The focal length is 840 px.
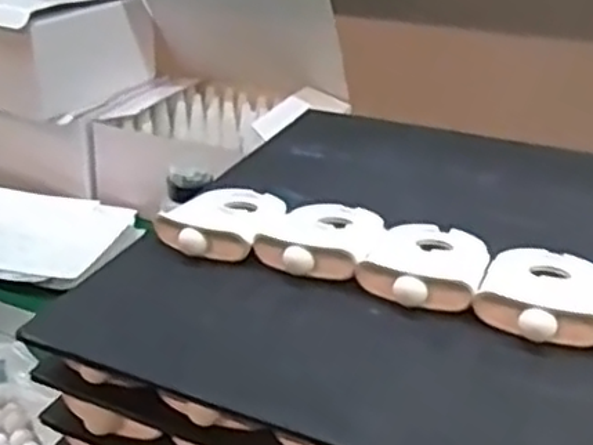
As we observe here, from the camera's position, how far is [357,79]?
1.960 m

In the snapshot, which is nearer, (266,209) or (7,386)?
(266,209)

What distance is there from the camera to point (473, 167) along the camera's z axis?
57.1 centimetres

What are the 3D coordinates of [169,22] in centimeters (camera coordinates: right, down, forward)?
(-15.4, -24.2, 99.3)

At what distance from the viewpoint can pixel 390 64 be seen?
6.335 feet

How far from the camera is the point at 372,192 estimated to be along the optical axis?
21.29 inches

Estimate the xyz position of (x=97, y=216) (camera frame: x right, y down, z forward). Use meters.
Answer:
(-0.226, -0.007, 0.932)

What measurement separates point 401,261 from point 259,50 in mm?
622

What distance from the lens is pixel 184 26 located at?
3.264 ft

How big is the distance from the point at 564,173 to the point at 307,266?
22.2cm

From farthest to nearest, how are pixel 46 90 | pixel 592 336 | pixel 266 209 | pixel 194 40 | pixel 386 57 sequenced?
pixel 386 57 > pixel 194 40 > pixel 46 90 > pixel 266 209 > pixel 592 336

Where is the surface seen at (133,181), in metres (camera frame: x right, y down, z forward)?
(-0.195, -0.049, 0.983)

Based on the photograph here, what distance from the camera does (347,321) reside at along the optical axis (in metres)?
0.404

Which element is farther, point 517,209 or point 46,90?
point 46,90

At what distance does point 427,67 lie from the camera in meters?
1.894

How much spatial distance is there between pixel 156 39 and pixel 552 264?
0.683 metres

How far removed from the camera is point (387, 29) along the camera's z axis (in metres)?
1.916

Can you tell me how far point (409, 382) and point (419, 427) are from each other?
0.028 metres

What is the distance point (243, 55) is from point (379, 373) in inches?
28.10

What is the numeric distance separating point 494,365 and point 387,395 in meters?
0.058

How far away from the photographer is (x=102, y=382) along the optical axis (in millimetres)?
391

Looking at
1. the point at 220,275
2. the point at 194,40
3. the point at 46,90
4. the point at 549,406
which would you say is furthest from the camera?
the point at 194,40

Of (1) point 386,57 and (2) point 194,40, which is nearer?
(2) point 194,40
